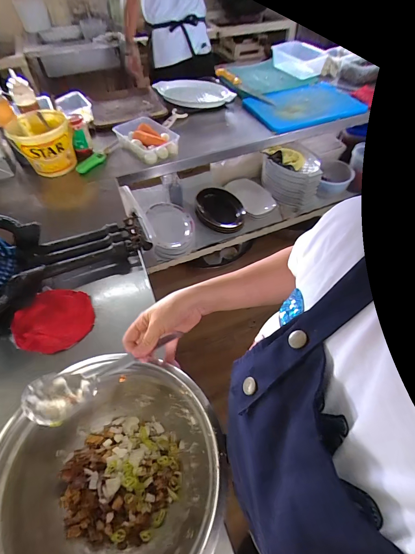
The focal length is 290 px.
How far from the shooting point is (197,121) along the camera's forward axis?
1.22 meters

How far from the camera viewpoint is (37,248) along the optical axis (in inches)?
26.77

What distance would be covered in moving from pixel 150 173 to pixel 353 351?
0.95 m

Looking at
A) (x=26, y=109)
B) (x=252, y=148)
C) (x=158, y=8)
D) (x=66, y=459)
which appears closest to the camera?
(x=66, y=459)

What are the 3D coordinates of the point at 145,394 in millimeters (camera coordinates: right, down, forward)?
(-102, 195, 484)

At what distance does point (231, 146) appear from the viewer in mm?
1106

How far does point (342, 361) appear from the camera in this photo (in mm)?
206

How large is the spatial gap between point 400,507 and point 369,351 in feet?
0.27

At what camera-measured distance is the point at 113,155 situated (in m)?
1.03

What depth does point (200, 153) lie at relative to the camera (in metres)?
1.07

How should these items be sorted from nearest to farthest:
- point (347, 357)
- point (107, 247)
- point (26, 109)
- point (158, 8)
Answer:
point (347, 357)
point (107, 247)
point (26, 109)
point (158, 8)

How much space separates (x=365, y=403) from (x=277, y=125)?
120.2 cm

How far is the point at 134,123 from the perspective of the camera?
1091 mm

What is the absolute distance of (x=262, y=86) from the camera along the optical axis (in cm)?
134.8

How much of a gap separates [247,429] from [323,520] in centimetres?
9.8

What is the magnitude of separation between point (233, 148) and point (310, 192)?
2.059 ft

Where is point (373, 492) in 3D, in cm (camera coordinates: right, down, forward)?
(9.3, 12.2, 16.4)

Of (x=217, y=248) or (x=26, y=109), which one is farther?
(x=217, y=248)

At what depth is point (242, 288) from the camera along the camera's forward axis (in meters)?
0.42

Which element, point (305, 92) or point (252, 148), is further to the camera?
point (305, 92)

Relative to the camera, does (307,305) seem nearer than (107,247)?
Yes

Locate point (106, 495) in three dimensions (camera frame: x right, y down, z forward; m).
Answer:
(-0.146, 0.316, 0.420)

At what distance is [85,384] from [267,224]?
134.5cm
